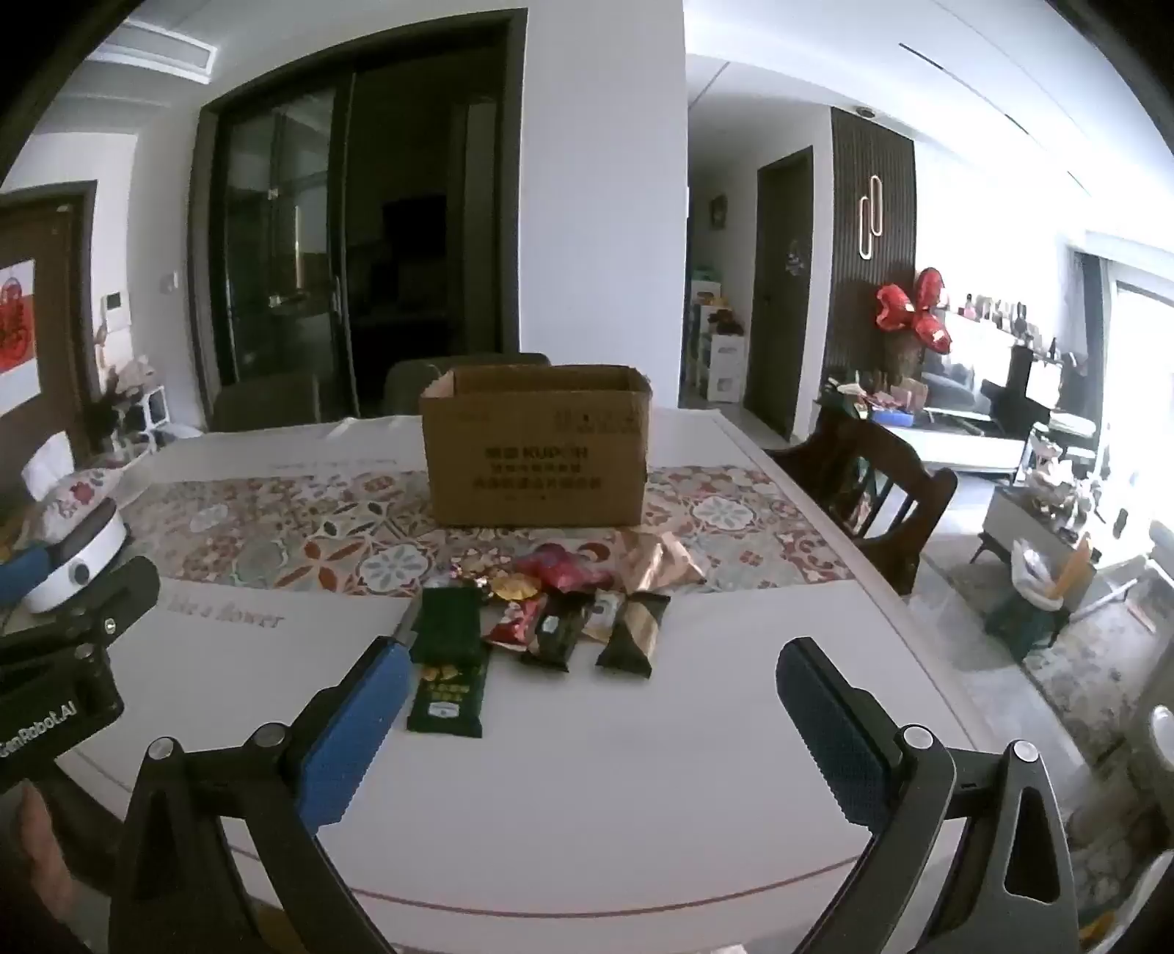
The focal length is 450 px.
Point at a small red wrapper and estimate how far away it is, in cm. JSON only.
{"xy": [513, 623], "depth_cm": 33.6}
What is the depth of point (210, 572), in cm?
38.4
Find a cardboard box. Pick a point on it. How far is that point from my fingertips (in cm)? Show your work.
Where the fingertips would meet: at (597, 630), depth: about 12.9 cm
Cardboard box: at (536, 447), depth: about 44.3 cm
Forward = object depth - fingertip depth = 44.3 - 12.9 = 31.4 cm
Right of the fingertips: about -5.8 cm
Down from the fingertips: about -9.4 cm
Straight-line distance = sqrt(forward^2 + right^2 + down^2) = sqrt(31.4^2 + (-5.8)^2 + (-9.4)^2) = 33.3 cm
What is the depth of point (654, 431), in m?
0.789
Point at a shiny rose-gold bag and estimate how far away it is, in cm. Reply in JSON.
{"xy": [656, 562], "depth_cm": 39.1}
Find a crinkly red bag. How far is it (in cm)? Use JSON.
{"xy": [560, 569], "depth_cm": 38.7}
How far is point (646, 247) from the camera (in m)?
1.412
